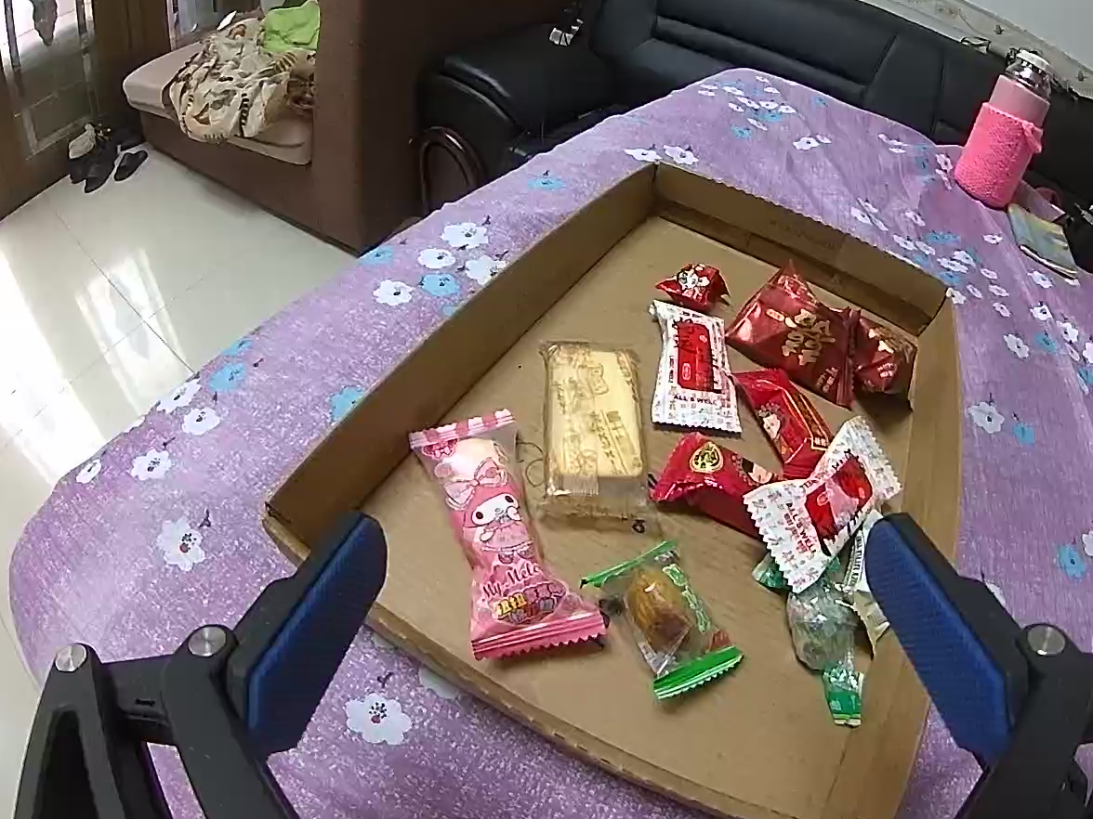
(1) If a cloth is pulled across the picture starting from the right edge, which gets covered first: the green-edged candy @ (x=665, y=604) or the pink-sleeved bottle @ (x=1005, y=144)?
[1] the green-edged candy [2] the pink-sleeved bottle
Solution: [2]
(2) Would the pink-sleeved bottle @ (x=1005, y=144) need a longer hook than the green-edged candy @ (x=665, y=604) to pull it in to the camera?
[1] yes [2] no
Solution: [1]
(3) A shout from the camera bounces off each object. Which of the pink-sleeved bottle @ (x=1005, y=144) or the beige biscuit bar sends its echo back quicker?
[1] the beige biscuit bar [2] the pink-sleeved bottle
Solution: [1]
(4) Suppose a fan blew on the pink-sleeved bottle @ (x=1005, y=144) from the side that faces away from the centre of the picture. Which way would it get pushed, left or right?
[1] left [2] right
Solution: [1]
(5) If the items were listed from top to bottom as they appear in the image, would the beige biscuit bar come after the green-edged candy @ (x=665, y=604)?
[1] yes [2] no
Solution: [2]
